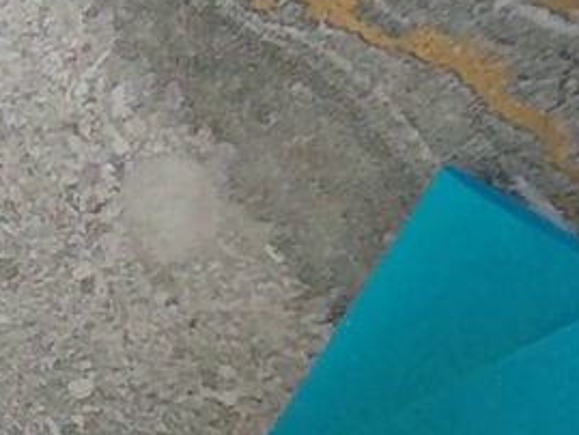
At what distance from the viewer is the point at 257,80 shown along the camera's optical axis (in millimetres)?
84

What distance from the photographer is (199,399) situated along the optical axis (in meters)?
0.094

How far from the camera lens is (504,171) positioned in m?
0.077

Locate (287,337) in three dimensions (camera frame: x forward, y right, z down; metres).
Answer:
(0.088, 0.000, 0.013)

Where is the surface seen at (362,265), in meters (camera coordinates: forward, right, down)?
(0.084, 0.007, 0.005)

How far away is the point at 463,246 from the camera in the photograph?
78 millimetres

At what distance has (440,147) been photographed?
0.079m

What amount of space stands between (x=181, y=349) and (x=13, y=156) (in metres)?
0.030

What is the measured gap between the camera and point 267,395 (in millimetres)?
90

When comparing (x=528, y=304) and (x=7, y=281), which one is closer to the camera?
(x=528, y=304)

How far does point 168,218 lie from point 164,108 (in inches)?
0.46

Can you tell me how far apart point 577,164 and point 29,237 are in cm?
6.0

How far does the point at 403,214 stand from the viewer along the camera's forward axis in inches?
3.19

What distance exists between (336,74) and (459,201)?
0.053 feet

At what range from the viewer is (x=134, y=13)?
8.7cm

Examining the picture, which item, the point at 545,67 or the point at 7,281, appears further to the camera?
the point at 7,281

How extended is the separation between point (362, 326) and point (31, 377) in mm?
45

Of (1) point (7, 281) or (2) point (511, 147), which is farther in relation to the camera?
(1) point (7, 281)

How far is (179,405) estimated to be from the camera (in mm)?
95

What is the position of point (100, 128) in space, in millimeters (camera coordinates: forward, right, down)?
(91, -21, -10)
